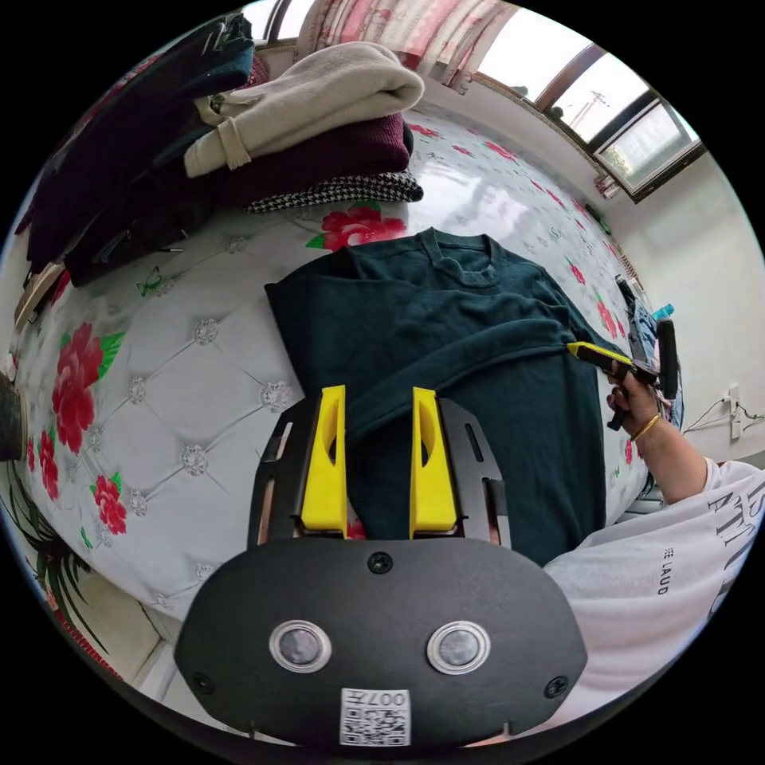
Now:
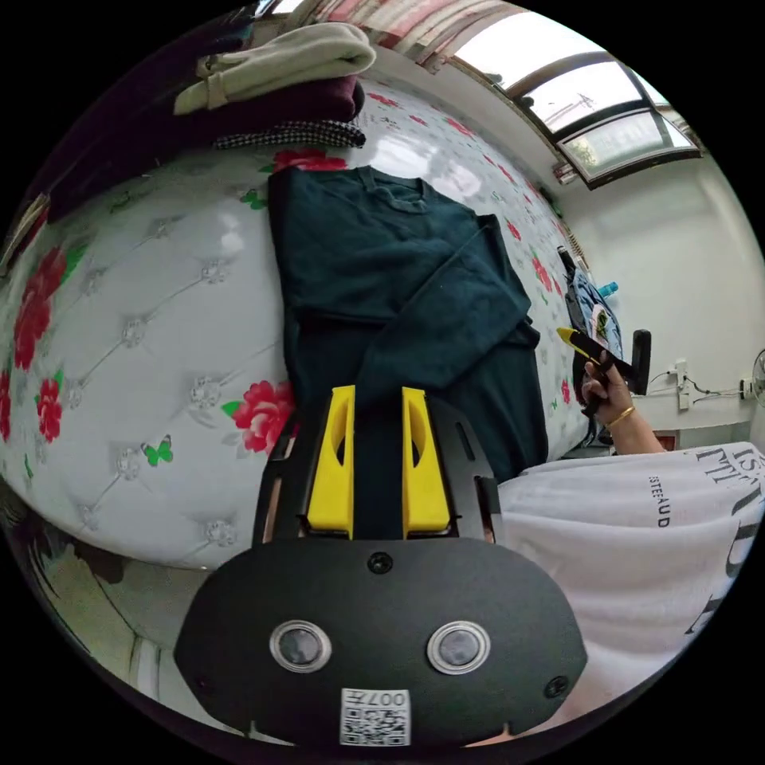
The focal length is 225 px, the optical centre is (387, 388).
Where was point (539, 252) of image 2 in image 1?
[601, 291]
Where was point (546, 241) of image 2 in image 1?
[604, 273]
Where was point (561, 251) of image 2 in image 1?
[619, 281]
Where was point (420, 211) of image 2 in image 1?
[491, 282]
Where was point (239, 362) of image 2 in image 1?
hidden
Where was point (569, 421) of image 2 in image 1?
[629, 482]
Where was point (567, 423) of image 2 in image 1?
[627, 486]
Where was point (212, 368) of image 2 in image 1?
hidden
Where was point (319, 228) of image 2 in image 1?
[389, 334]
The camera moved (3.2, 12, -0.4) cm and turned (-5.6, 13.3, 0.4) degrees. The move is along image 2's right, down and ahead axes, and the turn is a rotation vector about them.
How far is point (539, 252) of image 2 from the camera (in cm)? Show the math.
In image 1: (601, 291)
Lens distortion: too large to triangulate
Estimated depth ≈ 66.1 cm
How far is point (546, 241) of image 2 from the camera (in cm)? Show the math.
In image 1: (604, 273)
Lens distortion: too large to triangulate
Estimated depth ≈ 76.2 cm
